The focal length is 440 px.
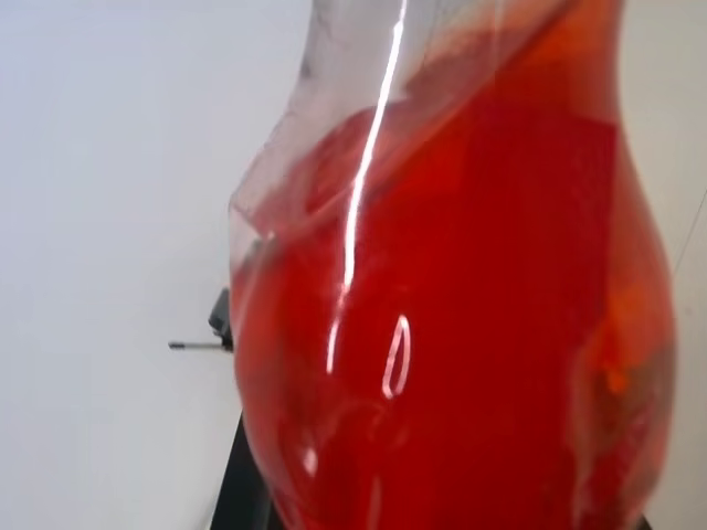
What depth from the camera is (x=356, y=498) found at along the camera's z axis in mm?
90

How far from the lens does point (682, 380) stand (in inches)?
8.60

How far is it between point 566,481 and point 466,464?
0.091ft

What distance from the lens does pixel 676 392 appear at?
0.217m

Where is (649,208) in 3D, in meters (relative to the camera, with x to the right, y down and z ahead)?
(0.177, -0.035, 0.255)

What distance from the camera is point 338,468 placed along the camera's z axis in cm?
9.9

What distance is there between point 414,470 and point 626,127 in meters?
0.265

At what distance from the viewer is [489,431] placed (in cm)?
10.6

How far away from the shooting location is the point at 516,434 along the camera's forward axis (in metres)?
0.109

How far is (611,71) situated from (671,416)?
20.5 cm

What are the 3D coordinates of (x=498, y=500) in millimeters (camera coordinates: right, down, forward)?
(29, 47, 87)

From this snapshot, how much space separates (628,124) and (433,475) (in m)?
0.266

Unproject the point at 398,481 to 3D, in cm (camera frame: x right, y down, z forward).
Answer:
(0.9, 4.5, 9.0)

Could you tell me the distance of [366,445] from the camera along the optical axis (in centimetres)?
10.2

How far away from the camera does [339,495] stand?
91 mm

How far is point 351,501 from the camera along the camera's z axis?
90 mm

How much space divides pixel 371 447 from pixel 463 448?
0.021m
